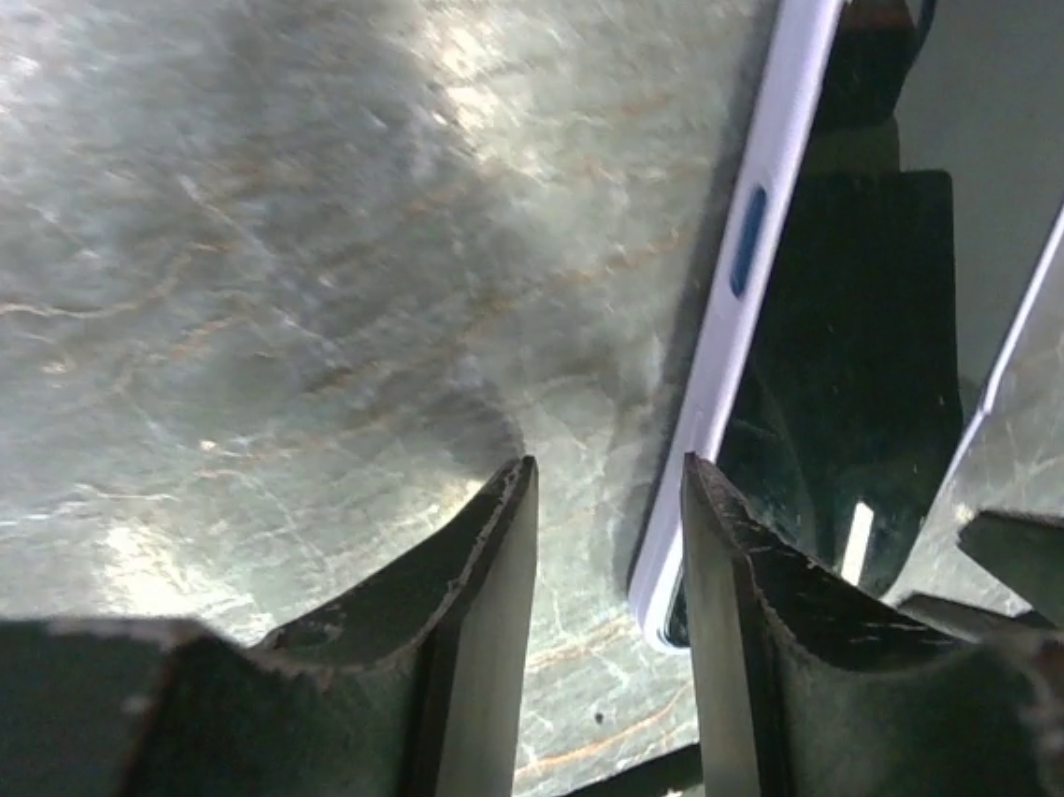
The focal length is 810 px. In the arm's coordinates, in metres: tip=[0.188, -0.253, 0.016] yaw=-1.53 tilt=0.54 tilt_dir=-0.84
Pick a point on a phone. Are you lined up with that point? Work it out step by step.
Phone: at (960, 28)
Spot straight below the gripper: (588, 449)
Offset right in the picture ≈ 0.061 m
Offset up in the picture ≈ 0.075 m
Picture right, in the arm's axes = (cos(yaw), sin(yaw)) = (cos(-1.53), sin(-1.53)) = (0.041, -0.999)
Picture up, in the arm's axes = (-sin(yaw), cos(yaw)) = (0.999, 0.041)
Move = offset right × picture right + offset up × picture up = 0.061 × (0.041, -0.999) + 0.075 × (0.999, 0.041) = (0.077, -0.058) m
Goal = tip + move = (0.188, -0.253) + (0.077, -0.058) = (0.265, -0.311) m
Distance to move = √(0.077² + (-0.058)²) = 0.096 m
Lined up (within 0.02 m)? 0.096 ≥ 0.02, so no
